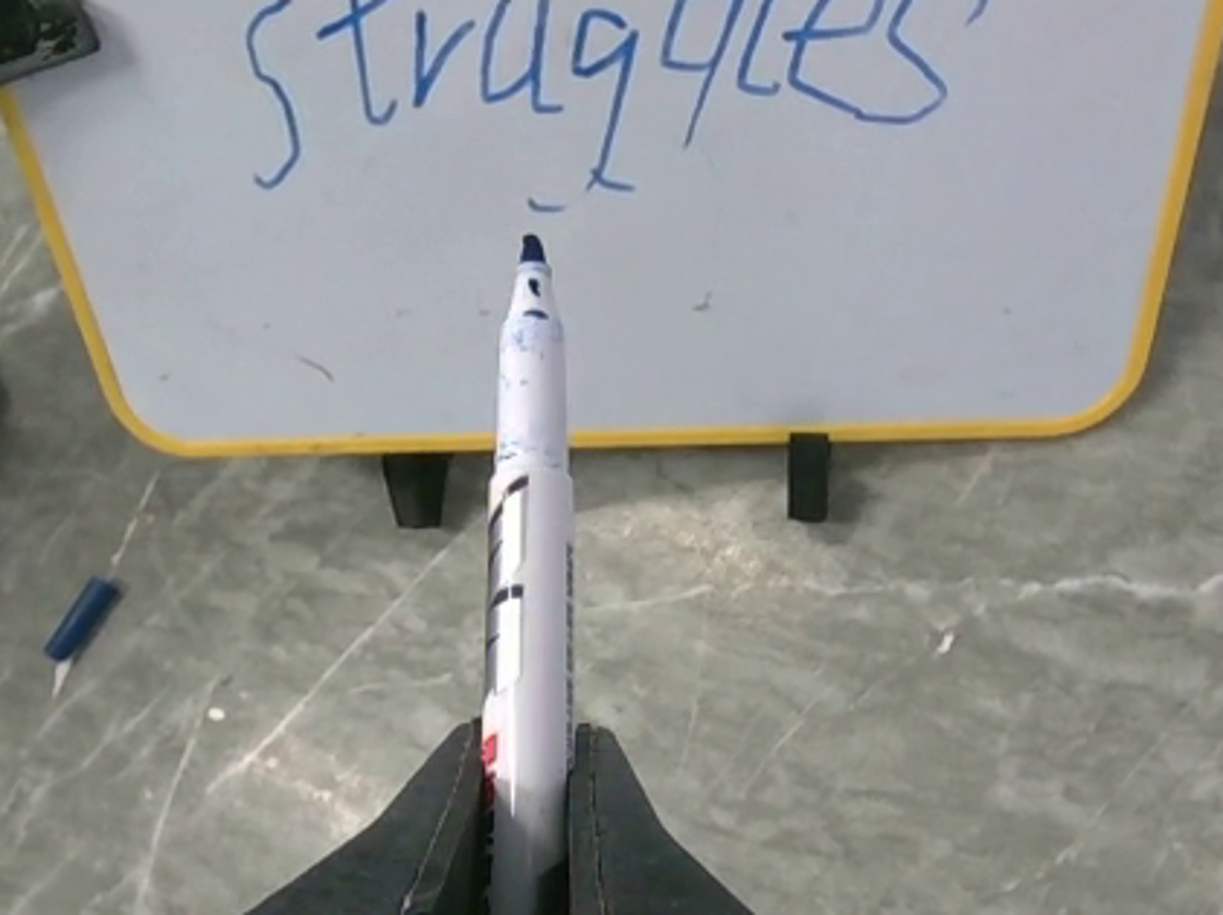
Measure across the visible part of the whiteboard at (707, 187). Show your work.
Real size ≈ 34.3 cm
Edge pixels: (33, 187), (1183, 187)
Size in pixels = 1183 - 33 = 1150 px
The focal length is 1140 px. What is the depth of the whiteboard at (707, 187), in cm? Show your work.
Depth = focal length × real size / size in pixels = 1140 × 34.3 / 1150 = 34.0 cm
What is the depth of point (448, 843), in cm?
10.6
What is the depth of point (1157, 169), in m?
0.314
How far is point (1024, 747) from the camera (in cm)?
36.5
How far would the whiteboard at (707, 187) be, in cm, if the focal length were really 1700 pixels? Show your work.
Depth = focal length × real size / size in pixels = 1700 × 34.3 / 1150 = 50.7 cm
